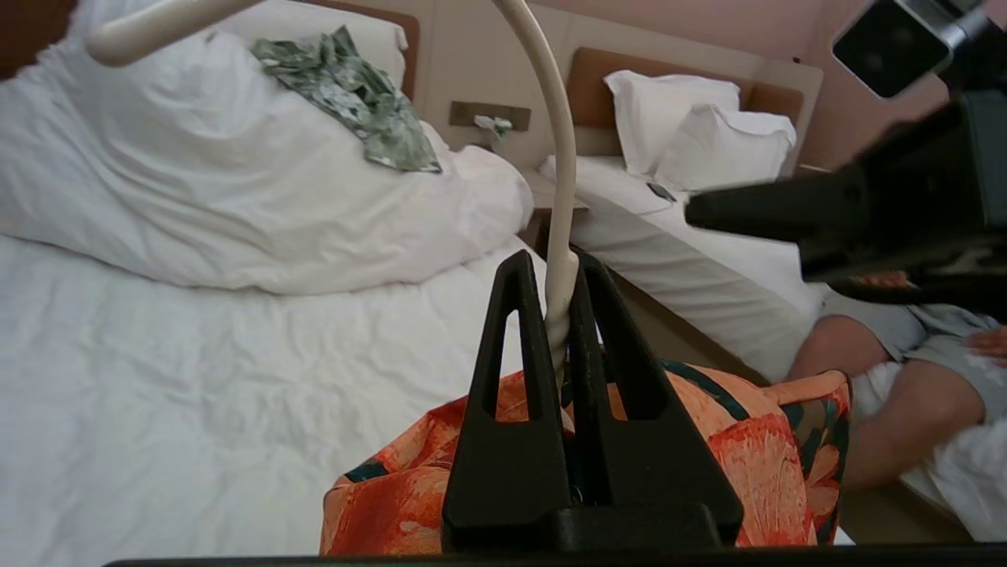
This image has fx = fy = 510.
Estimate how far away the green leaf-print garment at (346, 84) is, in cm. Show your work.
True size ≈ 35.3 cm
Opposite edges: (294, 40), (440, 164)
Apparent size = √((440 − 294)² + (164 − 40)²) = 192 px
Depth = focal length × true size / apparent size = 510 × 35.3 / 192 = 93.8 cm
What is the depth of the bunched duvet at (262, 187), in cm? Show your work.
True size ≈ 36.2 cm
Opposite edges: (254, 287), (272, 78)
Apparent size = √((272 − 254)² + (287 − 78)²) = 210 px
Depth = focal length × true size / apparent size = 510 × 36.2 / 210 = 87.9 cm
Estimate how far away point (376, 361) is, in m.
0.770
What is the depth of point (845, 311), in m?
1.222
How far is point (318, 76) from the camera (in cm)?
92.2
